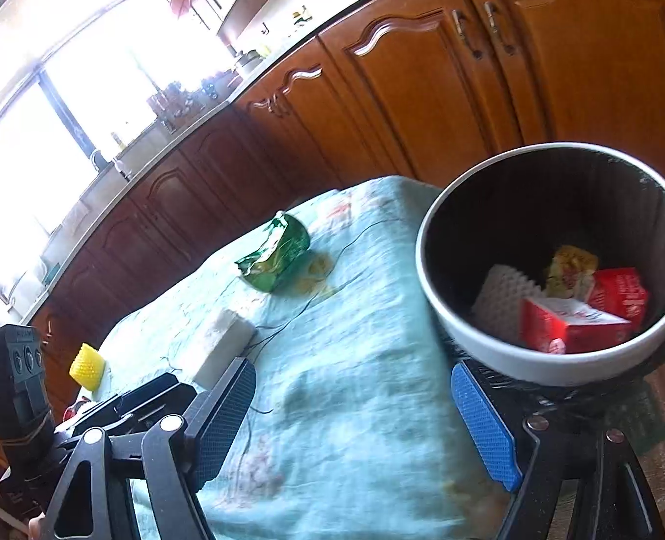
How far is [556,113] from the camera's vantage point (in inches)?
15.04

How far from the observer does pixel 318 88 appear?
2.644 feet

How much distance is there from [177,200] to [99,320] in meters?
0.734

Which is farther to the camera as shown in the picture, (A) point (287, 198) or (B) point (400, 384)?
(A) point (287, 198)

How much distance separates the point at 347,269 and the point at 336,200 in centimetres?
14.3

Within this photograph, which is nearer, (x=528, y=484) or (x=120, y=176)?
(x=528, y=484)

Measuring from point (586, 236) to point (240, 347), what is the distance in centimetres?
33.2

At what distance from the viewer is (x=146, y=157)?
1.436 metres

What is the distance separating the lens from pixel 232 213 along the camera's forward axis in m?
1.435

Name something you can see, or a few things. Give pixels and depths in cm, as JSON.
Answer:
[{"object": "white-rimmed bin", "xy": [532, 370], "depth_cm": 11.0}]

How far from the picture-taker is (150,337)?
0.438 m

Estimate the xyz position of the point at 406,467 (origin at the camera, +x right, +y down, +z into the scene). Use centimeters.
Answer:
(3.4, 9.5, 11.9)

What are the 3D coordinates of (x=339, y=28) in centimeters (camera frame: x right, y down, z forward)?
(0.6, -59.1, 56.4)

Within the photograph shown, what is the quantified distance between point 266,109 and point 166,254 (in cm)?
81.5

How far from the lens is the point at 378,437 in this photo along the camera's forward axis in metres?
0.139

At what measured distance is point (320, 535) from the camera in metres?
0.109

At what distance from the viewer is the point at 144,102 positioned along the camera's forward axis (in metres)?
1.423
